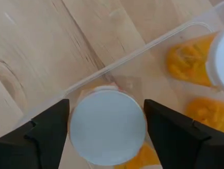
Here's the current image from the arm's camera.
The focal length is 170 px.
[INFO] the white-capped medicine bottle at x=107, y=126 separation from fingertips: 3 cm
